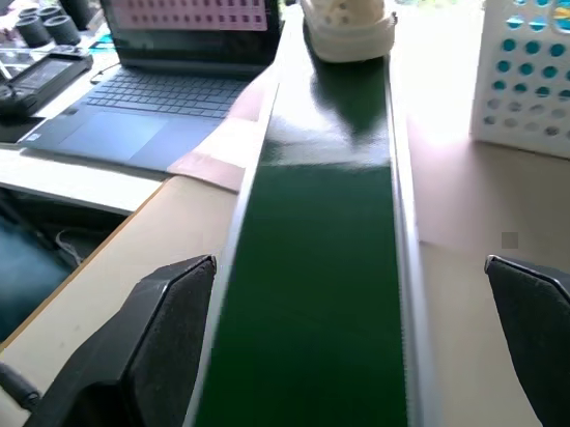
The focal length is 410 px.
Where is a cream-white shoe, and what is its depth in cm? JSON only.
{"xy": [350, 30], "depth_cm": 30.1}
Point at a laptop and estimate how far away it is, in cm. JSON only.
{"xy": [147, 126], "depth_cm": 55.1}
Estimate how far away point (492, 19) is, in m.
0.264
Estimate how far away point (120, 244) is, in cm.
29.1
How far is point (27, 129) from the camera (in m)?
0.618
